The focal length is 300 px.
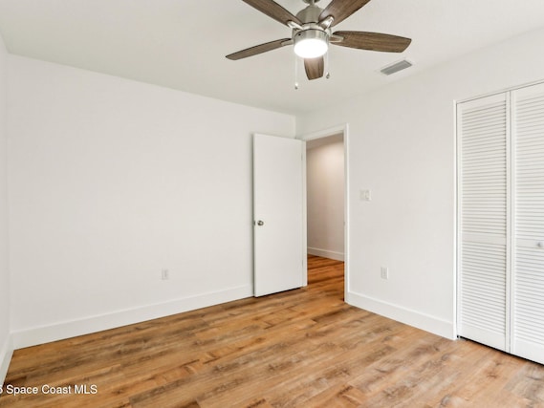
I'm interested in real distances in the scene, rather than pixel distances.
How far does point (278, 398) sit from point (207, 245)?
1.98 m

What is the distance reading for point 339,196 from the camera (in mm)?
5946

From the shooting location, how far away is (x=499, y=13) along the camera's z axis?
195cm

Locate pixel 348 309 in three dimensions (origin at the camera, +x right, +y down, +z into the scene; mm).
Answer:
(867, 1190, 3367)

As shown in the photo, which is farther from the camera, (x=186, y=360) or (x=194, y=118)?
(x=194, y=118)

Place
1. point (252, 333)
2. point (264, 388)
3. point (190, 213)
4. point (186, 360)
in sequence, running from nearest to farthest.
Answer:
1. point (264, 388)
2. point (186, 360)
3. point (252, 333)
4. point (190, 213)

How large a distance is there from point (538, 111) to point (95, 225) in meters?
3.80

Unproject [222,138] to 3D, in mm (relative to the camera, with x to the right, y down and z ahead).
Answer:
(-603, -802, 3626)

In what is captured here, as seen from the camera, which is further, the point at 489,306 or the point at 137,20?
the point at 489,306

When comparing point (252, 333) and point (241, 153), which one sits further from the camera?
point (241, 153)

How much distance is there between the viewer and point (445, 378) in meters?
2.04

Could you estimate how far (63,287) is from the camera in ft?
8.80

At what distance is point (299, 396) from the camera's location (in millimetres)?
1868

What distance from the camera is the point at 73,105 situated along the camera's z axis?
2.73 m

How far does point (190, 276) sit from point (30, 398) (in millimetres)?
1670

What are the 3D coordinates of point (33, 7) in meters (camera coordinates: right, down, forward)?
(-1.50, -1.24, 1.88)

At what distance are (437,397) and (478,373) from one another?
19.2 inches

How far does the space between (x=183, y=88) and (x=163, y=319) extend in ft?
8.09

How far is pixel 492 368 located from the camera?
7.06ft

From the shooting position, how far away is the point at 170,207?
3258 mm

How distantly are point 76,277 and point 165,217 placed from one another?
96 centimetres

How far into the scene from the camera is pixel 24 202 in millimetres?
2528

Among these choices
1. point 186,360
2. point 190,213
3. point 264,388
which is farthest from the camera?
point 190,213
